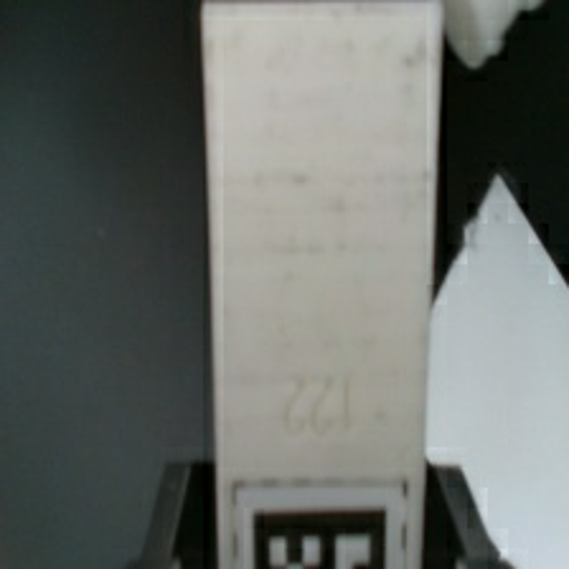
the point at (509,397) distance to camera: 135 mm
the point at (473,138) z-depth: 118 mm
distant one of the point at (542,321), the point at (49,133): the point at (542,321)
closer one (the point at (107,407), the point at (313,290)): the point at (313,290)
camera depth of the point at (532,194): 123 mm
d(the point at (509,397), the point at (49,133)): 148 mm
